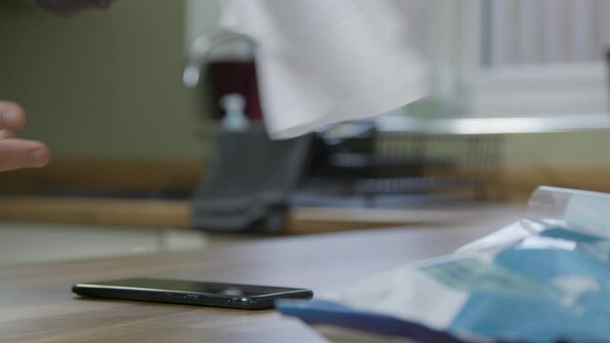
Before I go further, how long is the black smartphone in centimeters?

About 14.2 cm, I think.

